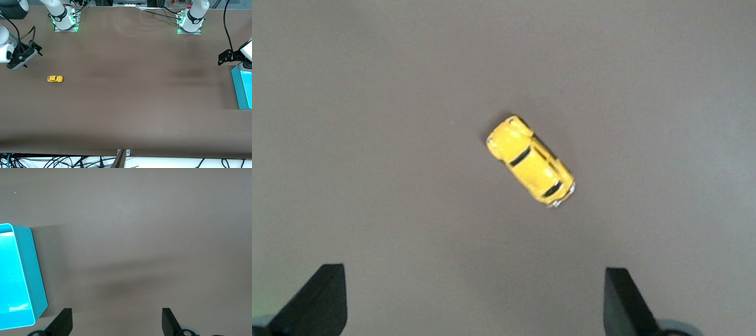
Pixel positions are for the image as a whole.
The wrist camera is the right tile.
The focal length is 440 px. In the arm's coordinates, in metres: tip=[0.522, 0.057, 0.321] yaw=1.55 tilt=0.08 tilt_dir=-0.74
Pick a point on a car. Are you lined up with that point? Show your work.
Car: at (530, 159)
Where the gripper would land: (511, 120)
Error right in the image ≈ 0.020 m
Error up in the image ≈ -0.039 m
Image right, in the arm's axes = (cos(yaw), sin(yaw)) = (cos(1.55), sin(1.55)) = (0.021, 1.000)
Image up, in the arm's axes = (-sin(yaw), cos(yaw)) = (-1.000, 0.021)
Move = error right · image right + error up · image up = 0.020 · (0.021, 1.000) + (-0.039) · (-1.000, 0.021) = (0.039, 0.019) m
New position = tip + move = (0.522, 0.057) + (0.039, 0.019) = (0.561, 0.076) m
Distance to move = √(0.039² + 0.019²) = 0.043 m
Lined up (within 0.02 m)? 0.043 ≥ 0.02, so no
